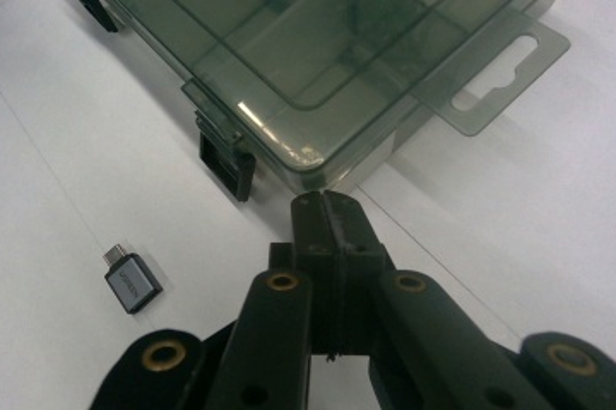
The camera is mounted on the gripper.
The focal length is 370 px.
| grip width for the adapter near (132,284) | 15 millimeters |
